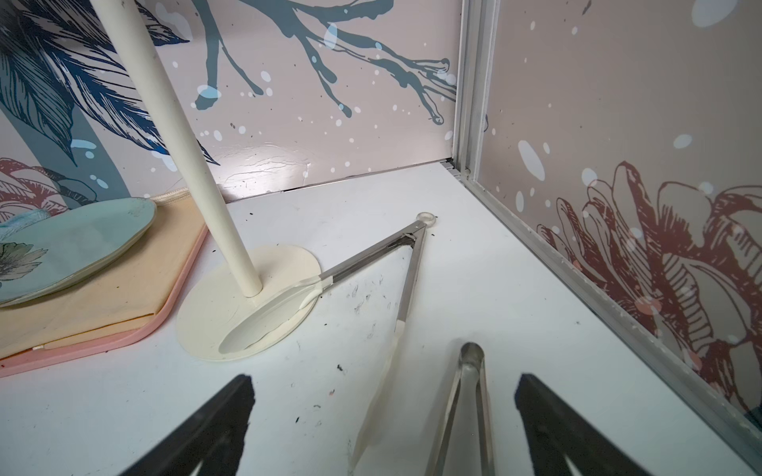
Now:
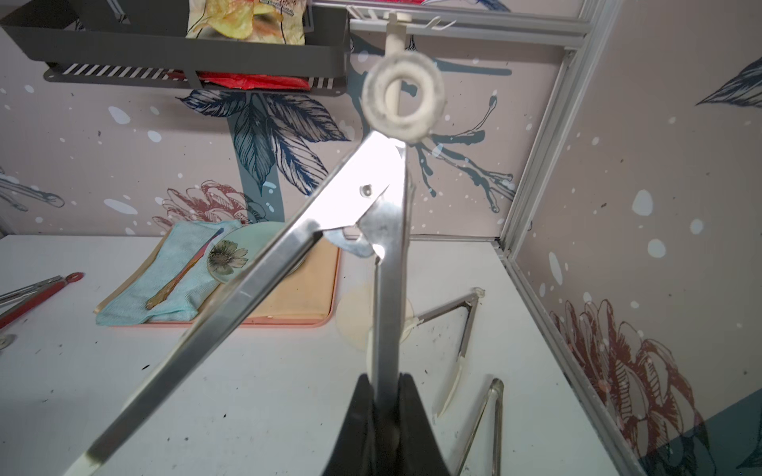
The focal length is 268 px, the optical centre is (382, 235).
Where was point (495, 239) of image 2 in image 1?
[447, 160]
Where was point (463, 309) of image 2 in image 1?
[406, 249]
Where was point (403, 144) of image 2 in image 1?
moved
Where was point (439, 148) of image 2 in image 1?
[333, 31]
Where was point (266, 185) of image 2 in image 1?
[76, 145]
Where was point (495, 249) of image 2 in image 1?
[448, 170]
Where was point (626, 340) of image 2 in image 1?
[677, 213]
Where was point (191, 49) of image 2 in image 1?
out of view
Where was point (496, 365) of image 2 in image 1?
[468, 321]
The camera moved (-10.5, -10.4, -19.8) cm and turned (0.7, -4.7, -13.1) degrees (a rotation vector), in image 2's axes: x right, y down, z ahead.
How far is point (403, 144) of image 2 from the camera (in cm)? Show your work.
Match in image 1: it moved, so can't triangulate
Depth ≈ 7.4 cm
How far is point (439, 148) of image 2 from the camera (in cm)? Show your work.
Match in image 1: (333, 31)
Lens distortion: small, but non-square pixels can throw off triangulation
Depth ≈ 60.9 cm
